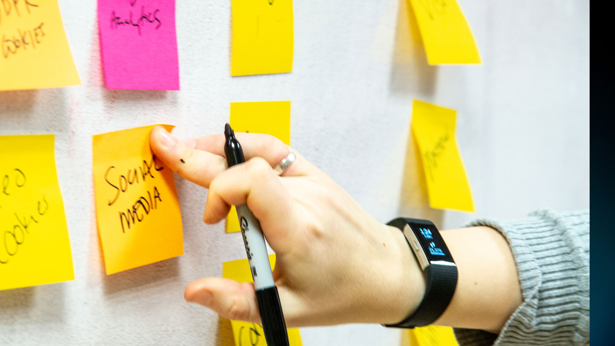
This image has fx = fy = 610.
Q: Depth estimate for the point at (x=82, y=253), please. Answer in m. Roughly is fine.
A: 0.32 meters
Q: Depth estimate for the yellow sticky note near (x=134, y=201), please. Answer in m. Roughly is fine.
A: 0.34 meters
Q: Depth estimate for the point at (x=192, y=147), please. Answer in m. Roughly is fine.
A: 0.34 meters
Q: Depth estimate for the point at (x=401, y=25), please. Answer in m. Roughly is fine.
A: 0.45 meters
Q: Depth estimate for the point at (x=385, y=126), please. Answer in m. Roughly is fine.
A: 0.44 meters
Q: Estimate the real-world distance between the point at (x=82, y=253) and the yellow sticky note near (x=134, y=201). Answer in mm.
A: 38 millimeters
